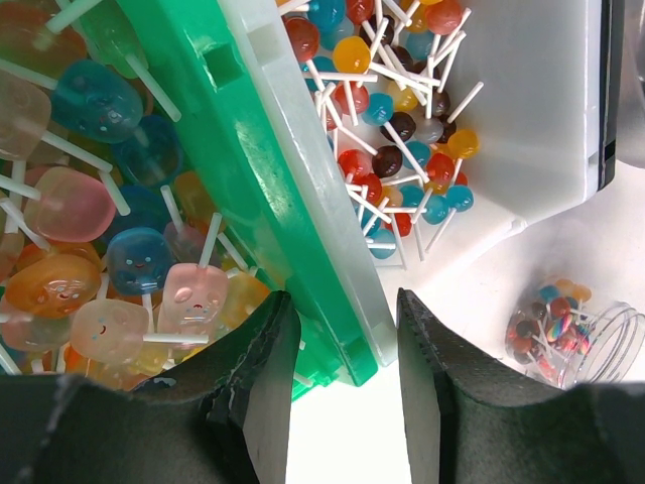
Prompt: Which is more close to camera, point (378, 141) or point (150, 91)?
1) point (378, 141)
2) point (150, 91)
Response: 2)

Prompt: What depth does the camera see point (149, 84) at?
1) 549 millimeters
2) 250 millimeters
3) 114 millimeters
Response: 3)

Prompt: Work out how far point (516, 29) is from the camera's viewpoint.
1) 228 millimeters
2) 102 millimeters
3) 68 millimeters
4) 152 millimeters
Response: 4)

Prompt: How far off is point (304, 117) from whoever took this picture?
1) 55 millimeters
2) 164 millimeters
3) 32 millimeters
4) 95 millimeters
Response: 4)

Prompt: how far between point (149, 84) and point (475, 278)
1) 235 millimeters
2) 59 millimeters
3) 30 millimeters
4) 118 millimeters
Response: 1)

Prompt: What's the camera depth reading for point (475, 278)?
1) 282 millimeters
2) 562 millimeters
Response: 1)

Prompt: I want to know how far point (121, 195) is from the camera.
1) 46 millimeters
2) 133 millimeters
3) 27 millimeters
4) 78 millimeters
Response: 2)

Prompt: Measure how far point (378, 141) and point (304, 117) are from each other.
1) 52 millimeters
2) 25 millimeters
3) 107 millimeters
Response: 3)

